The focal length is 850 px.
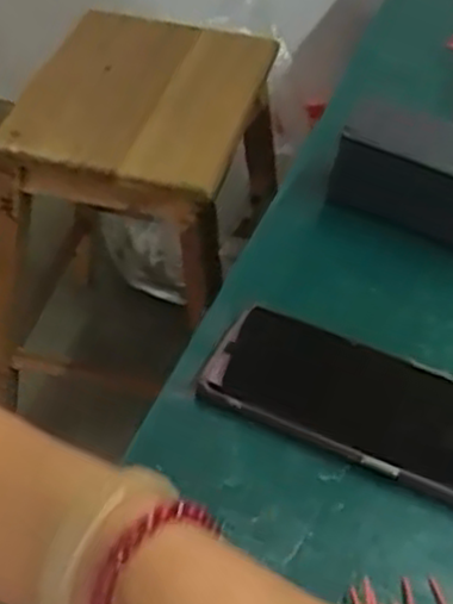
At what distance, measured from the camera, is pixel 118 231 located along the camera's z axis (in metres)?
1.48

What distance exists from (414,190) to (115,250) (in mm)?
1006

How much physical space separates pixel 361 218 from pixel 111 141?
500 mm

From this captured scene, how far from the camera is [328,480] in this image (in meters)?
0.41

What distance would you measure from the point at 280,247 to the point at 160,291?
0.94 meters

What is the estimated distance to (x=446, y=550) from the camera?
38.2 cm

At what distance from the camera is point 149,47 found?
1.18 meters

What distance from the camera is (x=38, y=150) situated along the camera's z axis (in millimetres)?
977

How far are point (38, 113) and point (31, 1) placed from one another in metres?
0.63

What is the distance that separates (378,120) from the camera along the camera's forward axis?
1.825ft

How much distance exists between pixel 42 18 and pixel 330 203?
3.778 ft

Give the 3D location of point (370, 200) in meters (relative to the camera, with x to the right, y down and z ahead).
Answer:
(0.089, -0.060, 0.561)

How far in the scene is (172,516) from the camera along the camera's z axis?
23.7 cm

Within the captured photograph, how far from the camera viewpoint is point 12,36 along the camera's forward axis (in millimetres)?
1611

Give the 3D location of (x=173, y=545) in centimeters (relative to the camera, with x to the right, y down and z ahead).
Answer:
(-1.5, 6.8, 23.0)

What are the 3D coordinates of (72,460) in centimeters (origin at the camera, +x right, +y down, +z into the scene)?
(-4.9, 5.1, 26.4)

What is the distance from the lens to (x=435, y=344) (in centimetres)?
48.6

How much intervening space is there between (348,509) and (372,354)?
0.303 feet

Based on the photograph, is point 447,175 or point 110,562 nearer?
point 110,562
